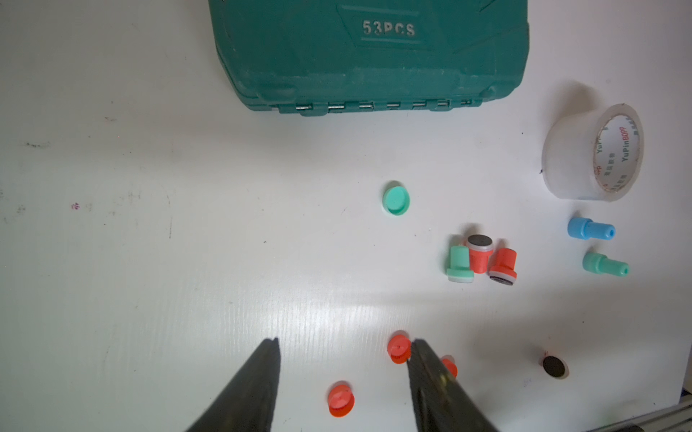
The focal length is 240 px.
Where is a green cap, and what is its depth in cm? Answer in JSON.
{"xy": [395, 200], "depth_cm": 23.6}
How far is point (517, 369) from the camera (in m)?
0.32
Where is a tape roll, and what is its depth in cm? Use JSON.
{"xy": [594, 141], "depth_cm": 25.1}
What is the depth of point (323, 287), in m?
0.23
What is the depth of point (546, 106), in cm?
28.7
